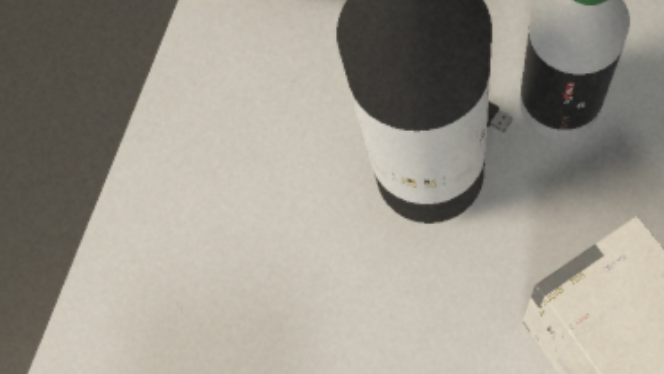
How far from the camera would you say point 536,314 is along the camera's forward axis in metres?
0.448

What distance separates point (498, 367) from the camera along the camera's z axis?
49.4 cm

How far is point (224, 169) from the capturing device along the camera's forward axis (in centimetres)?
57.4

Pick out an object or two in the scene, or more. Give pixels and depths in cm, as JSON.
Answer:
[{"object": "bottle", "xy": [573, 45], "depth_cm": 43.5}]

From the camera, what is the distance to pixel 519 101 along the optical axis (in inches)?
21.81

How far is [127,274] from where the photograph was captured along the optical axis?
1.827ft

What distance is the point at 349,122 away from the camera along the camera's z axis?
1.877ft

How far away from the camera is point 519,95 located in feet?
1.831

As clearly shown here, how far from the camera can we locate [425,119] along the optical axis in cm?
38.4
